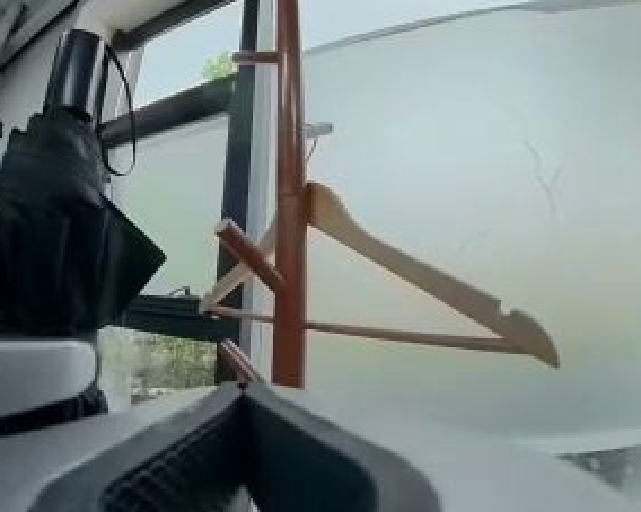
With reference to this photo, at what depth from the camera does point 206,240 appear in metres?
1.167

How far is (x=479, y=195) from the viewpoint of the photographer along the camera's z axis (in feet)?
2.830

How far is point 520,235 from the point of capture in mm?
821

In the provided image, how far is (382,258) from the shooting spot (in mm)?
270

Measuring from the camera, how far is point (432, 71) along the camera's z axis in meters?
0.936

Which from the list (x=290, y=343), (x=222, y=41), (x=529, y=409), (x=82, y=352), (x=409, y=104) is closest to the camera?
(x=82, y=352)

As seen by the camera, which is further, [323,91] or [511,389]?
[323,91]

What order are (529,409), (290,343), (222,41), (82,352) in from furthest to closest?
(222,41), (529,409), (290,343), (82,352)

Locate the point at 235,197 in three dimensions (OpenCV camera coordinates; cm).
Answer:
(-25.1, -17.6, 98.6)

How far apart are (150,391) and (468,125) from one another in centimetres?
140.0

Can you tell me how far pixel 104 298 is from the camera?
136mm

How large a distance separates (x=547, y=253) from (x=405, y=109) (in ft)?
1.775

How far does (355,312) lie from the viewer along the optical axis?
937 mm

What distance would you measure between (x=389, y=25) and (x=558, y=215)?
782 mm

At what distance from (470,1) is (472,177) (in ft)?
2.044

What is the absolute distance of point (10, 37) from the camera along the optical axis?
1.350m

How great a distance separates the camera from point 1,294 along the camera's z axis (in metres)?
0.110

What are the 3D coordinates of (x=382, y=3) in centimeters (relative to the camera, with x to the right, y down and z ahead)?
(26.0, -88.2, 104.0)

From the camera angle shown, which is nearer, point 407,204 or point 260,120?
point 407,204

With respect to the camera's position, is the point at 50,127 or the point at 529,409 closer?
the point at 50,127

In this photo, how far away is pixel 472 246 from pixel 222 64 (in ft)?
3.850

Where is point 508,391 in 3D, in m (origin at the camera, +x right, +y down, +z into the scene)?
(0.459, 0.325, 0.786)

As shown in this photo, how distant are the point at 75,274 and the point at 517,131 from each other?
3.323ft
